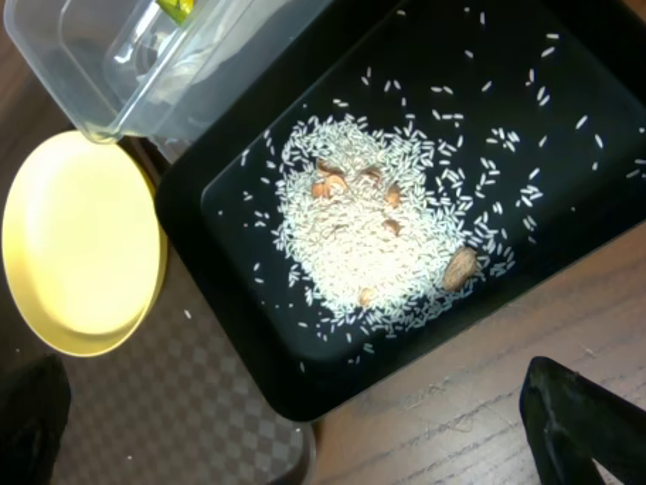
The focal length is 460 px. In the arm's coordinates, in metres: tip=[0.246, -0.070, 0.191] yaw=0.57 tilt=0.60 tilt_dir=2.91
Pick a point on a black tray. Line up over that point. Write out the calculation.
Black tray: pixel (398, 26)
Where the gripper would land: (434, 282)
Gap right in the picture: about -0.022 m
Gap up in the picture: about 0.157 m
Picture right, in the arm's axes = (cos(yaw), sin(yaw)) = (cos(0.57), sin(0.57)) = (0.842, 0.540)
Picture up, in the arm's axes = (-sin(yaw), cos(yaw)) = (-0.540, 0.842)
Move = gap right * picture right + gap up * picture up = -0.022 * (0.842, 0.540) + 0.157 * (-0.540, 0.842) = (-0.103, 0.120) m
Target = tip + move = (0.246, -0.070) + (-0.103, 0.120) = (0.143, 0.050) m
Length of the move = sqrt((-0.103)^2 + 0.120^2) = 0.158 m
Lined up before moving (within 0.02 m)? 0.158 >= 0.02, so no
